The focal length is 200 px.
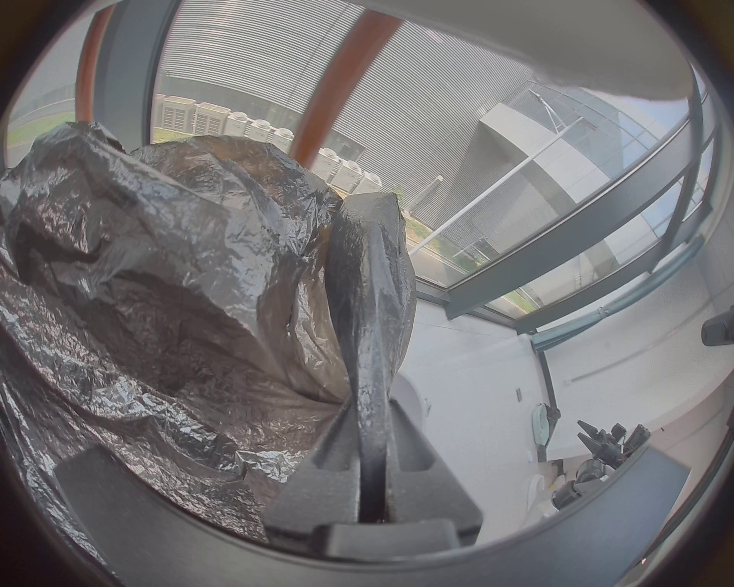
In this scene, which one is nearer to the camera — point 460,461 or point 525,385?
point 460,461

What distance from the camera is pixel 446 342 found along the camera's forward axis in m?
0.996

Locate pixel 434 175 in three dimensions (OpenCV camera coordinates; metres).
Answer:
(0.201, -0.350, 0.518)

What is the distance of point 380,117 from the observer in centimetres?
37.9

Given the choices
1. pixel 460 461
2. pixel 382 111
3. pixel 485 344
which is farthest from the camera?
pixel 485 344

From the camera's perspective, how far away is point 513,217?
2.151 feet

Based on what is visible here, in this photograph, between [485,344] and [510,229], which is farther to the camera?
[485,344]

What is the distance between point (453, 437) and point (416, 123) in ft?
3.750

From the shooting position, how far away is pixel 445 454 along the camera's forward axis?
26.06 inches

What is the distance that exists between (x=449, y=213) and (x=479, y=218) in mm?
133

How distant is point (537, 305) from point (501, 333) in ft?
1.846

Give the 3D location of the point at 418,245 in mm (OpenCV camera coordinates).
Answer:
(213, -200, 793)

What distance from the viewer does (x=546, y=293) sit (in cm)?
140.8

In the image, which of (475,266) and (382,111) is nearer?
(382,111)

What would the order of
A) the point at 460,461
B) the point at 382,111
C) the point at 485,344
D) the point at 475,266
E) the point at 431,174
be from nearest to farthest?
1. the point at 382,111
2. the point at 431,174
3. the point at 460,461
4. the point at 475,266
5. the point at 485,344

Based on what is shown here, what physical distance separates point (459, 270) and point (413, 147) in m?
0.698

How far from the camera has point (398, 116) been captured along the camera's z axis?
37.4 centimetres

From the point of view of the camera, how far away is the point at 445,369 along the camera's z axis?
889 mm

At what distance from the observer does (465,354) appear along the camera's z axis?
41.46 inches

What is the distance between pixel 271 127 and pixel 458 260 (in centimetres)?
89.6

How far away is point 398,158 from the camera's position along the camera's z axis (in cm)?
47.3

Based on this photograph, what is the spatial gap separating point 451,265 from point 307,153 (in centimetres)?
93.7

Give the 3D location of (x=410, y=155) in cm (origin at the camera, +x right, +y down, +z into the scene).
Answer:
(11.8, -37.5, 46.6)
